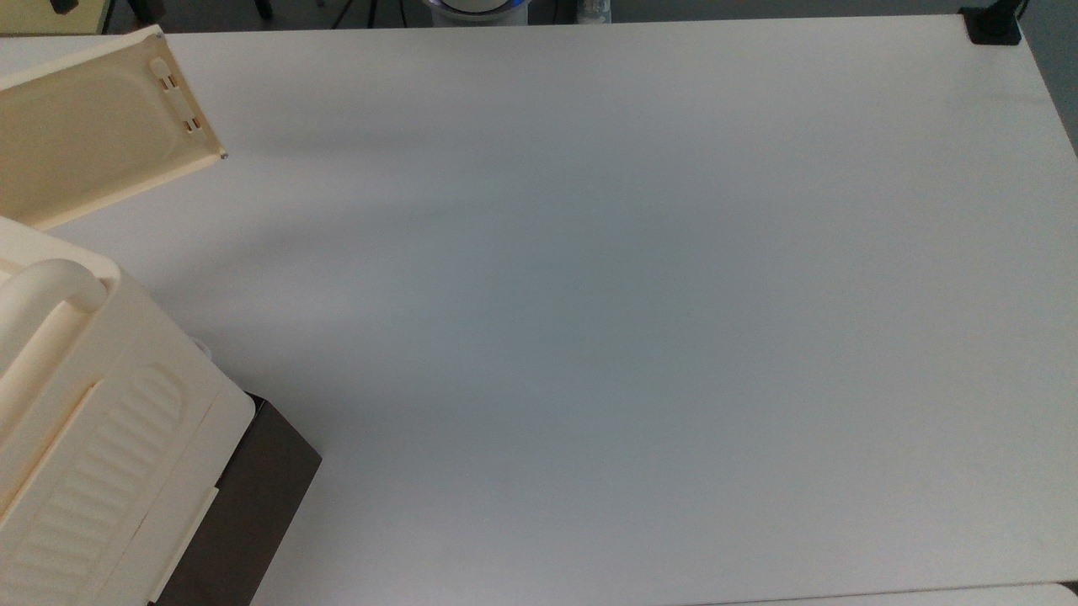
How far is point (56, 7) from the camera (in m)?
0.596
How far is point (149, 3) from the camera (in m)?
0.581
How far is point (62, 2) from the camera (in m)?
0.598
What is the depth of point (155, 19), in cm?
59.4
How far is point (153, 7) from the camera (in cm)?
58.2
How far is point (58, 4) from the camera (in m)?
0.595
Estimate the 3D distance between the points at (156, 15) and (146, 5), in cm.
0.9
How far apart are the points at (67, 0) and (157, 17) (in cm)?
7.7
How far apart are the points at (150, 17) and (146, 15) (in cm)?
0.3
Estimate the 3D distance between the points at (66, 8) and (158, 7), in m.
0.085
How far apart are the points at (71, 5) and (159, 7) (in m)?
0.084
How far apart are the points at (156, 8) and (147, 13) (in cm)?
0.8
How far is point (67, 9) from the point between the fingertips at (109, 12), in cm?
3.5
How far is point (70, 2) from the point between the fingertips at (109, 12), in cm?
3.5
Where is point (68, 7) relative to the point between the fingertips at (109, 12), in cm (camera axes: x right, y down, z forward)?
-3.5, -0.5, 0.3
